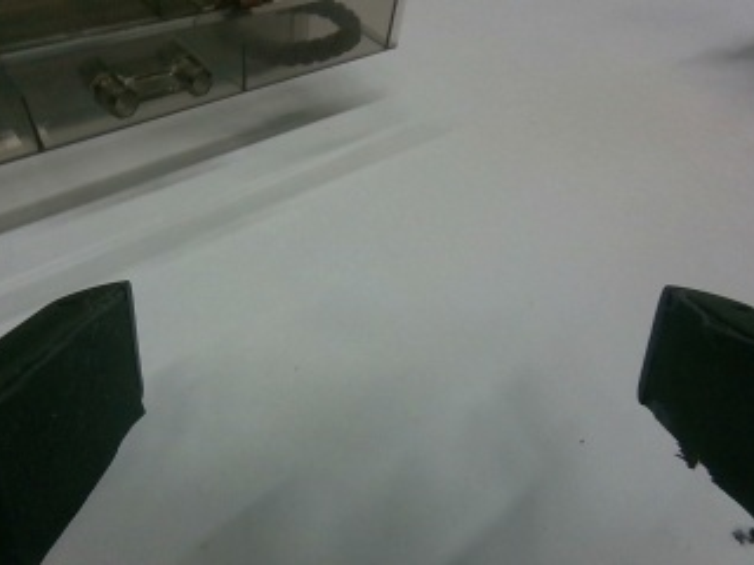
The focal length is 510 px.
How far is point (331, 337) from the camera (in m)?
0.158
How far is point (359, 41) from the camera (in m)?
0.209
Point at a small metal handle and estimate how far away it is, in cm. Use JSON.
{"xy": [121, 88], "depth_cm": 15.1}
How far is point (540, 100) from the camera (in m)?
0.277
